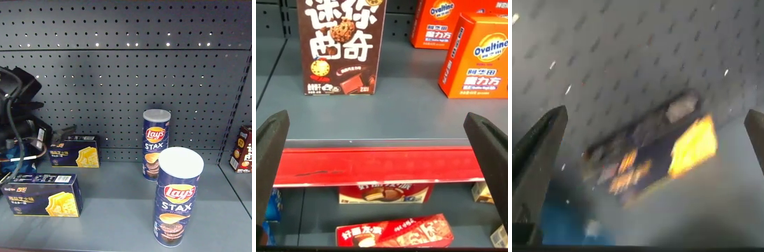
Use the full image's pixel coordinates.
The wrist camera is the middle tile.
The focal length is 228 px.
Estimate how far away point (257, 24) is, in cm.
43.6
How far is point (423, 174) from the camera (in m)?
0.25
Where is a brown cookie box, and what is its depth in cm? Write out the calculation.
Position in the image: (342, 45)
Endpoints: (301, 47), (380, 47)
Apparent span = 380 - 301 = 79 px
Actual span ≈ 9.4 cm
Depth = focal length × actual span / apparent span = 228 × 9.4 / 79 = 27.1 cm
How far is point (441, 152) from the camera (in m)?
0.25
